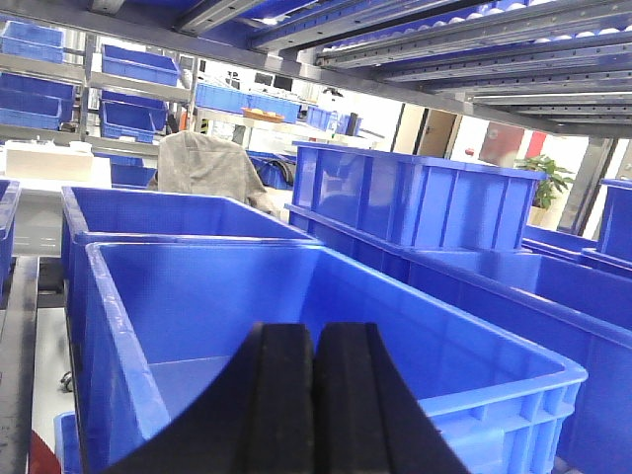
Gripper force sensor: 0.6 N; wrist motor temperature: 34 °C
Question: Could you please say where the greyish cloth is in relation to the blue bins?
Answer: The greyish cloth is behind the large open blue bin in the middle.

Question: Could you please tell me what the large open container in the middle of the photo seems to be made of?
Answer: Smooth, rigid plastic

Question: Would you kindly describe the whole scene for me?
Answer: The view looks over several open blue bins, with the dark gripper at the bottom centre. Metal racks run along the top and back, some of them holding more blue containers. A greyish cloth and a green leafy plant can be seen in the background.

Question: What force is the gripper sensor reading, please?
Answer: 0.6 N

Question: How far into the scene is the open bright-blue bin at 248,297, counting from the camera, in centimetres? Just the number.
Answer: 69.5

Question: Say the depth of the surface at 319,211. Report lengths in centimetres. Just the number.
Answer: 107.4

